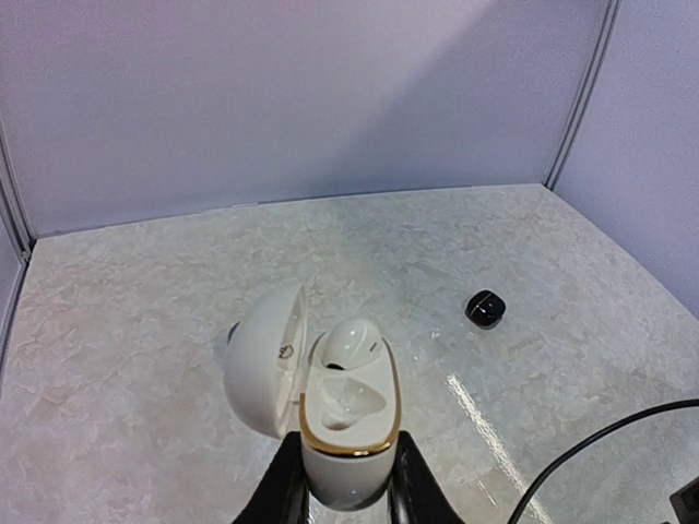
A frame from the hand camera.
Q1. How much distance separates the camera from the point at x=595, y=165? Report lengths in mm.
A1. I'd estimate 788 millimetres.

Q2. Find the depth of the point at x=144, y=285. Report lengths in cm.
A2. Approximately 41.3 centimetres.

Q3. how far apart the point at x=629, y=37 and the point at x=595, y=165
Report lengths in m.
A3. The distance is about 0.347 metres.

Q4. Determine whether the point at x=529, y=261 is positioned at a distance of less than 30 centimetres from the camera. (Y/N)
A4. N.

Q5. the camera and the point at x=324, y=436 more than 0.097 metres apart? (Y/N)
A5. N.

